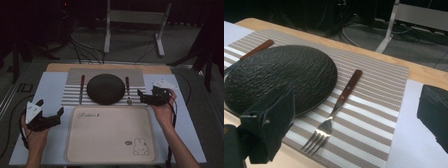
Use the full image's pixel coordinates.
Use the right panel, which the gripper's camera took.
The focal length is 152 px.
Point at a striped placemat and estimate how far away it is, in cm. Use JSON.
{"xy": [374, 115], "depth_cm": 25.9}
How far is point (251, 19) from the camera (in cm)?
55.2
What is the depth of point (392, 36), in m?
1.722
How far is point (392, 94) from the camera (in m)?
0.295
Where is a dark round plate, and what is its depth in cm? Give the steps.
Pixel: (279, 79)
Edge pixels: (225, 79), (337, 81)
Apparent size = sqrt((337 - 225)**2 + (81 - 79)**2) = 112 px
True size ~ 20.4 cm
Distance = focal length * true size / apparent size = 152 * 20.4 / 112 = 27.7 cm
